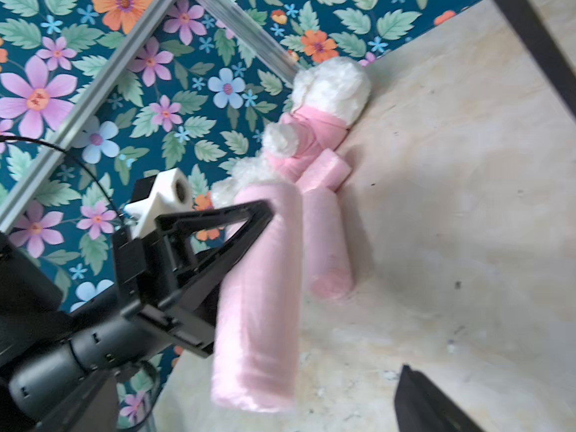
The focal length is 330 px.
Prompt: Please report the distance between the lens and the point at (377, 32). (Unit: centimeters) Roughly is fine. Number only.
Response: 61

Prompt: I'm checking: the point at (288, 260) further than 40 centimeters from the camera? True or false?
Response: False

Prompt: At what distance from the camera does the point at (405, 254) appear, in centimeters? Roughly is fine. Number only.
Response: 33

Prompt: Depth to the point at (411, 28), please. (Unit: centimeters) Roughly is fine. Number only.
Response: 58

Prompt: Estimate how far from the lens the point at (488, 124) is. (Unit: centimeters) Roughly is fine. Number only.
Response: 34

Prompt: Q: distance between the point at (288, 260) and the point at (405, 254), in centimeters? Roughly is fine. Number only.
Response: 17

